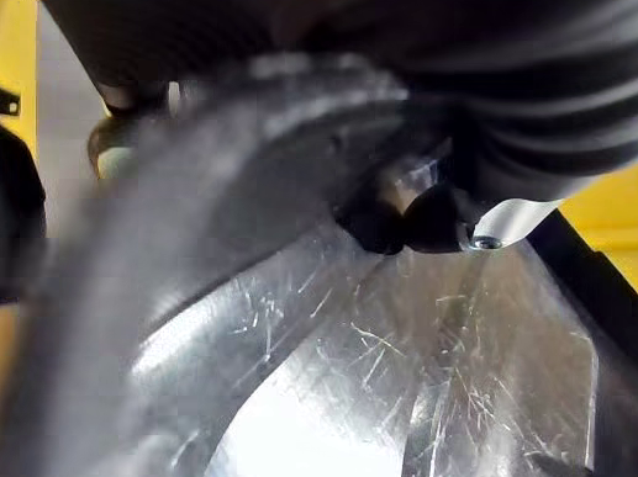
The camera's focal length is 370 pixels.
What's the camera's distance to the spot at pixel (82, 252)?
75 mm.

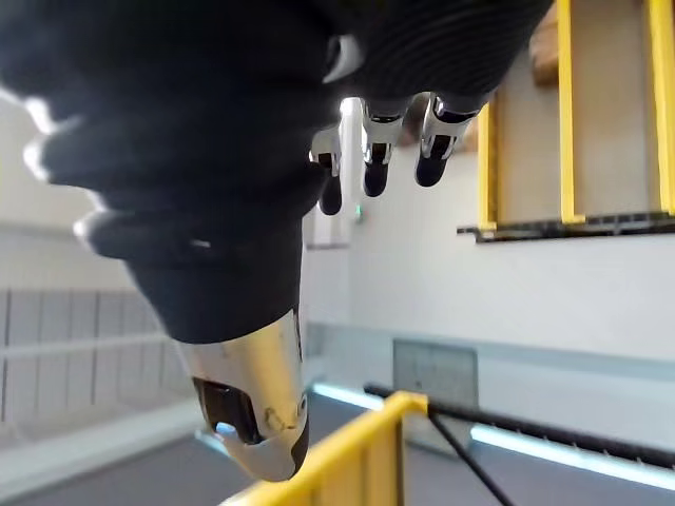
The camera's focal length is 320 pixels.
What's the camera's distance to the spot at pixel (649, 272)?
1659 mm.

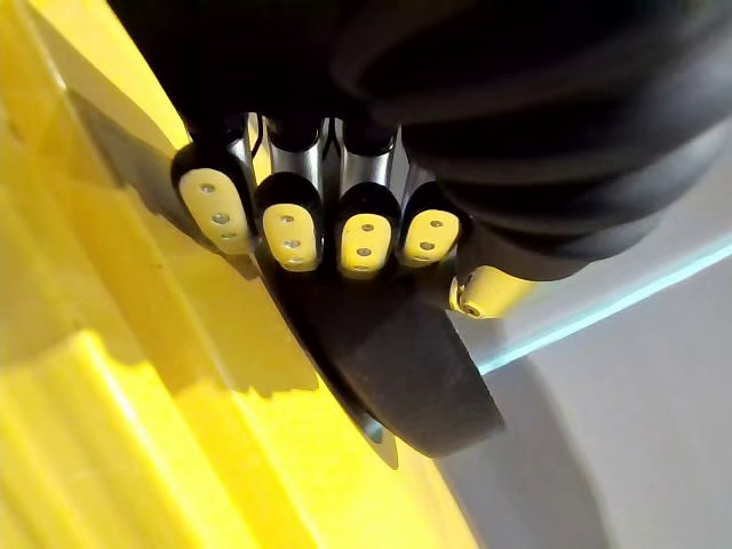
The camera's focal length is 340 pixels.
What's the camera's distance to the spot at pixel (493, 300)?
94 mm.

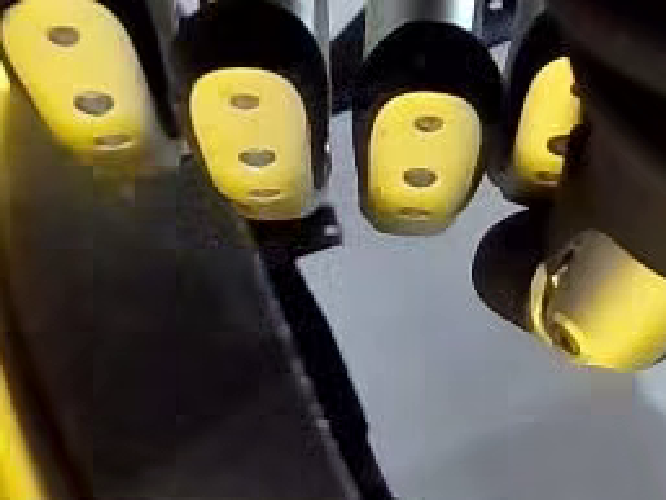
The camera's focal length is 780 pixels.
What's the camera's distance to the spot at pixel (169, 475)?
131 mm.

